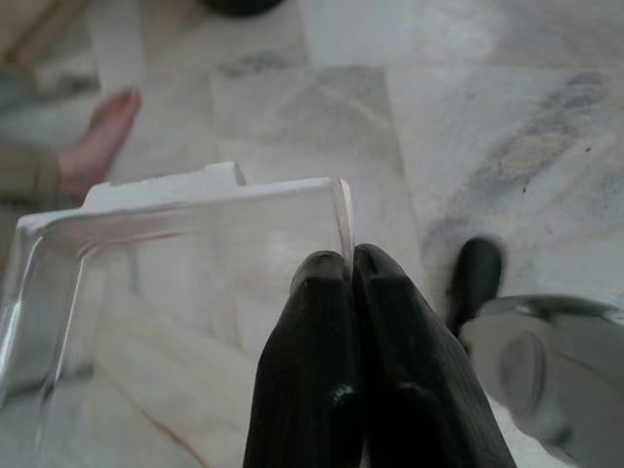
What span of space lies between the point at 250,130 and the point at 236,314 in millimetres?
337

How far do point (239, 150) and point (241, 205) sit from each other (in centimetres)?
63.1

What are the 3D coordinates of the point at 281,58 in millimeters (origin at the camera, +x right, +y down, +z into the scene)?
(-64, -328, 742)

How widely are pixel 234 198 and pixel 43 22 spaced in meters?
0.987

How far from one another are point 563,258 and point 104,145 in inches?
33.25

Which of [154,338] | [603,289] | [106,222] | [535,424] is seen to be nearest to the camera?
[106,222]

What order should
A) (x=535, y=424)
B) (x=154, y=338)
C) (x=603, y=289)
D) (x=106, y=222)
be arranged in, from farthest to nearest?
1. (x=154, y=338)
2. (x=603, y=289)
3. (x=535, y=424)
4. (x=106, y=222)

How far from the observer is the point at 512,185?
2.026 feet

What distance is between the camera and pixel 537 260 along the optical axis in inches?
23.48

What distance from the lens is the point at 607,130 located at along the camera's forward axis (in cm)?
61.1

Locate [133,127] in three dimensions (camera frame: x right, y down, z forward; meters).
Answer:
(-0.379, -0.219, 0.818)

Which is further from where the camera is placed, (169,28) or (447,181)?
(169,28)

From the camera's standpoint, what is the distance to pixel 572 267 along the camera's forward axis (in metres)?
0.588

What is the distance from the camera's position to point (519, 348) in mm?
289

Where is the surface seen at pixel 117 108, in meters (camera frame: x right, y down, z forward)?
(-0.407, -0.254, 0.809)

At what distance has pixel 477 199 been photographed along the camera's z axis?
0.625m

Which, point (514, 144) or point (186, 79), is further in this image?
point (186, 79)

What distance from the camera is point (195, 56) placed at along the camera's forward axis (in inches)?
32.09

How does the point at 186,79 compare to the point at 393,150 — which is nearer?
the point at 393,150

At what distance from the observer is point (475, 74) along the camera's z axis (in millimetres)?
656

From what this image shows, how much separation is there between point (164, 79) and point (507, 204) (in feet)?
2.312

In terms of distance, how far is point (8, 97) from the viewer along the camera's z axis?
34.72 inches

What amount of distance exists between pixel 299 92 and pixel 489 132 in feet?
1.091
